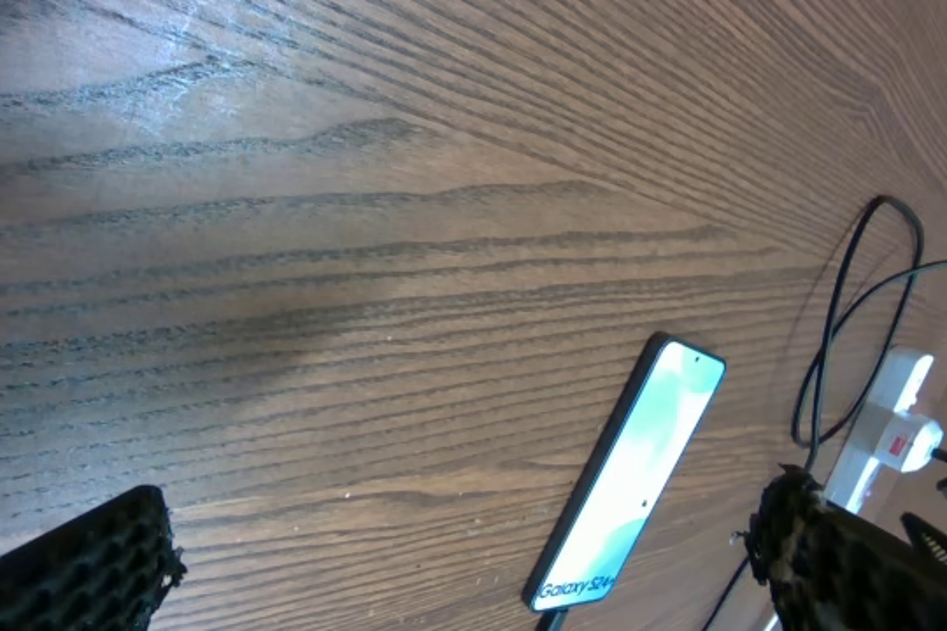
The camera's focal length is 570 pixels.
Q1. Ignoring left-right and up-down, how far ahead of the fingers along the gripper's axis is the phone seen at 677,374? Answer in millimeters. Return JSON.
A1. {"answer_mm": 171}

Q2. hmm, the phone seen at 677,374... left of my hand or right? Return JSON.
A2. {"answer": "right"}

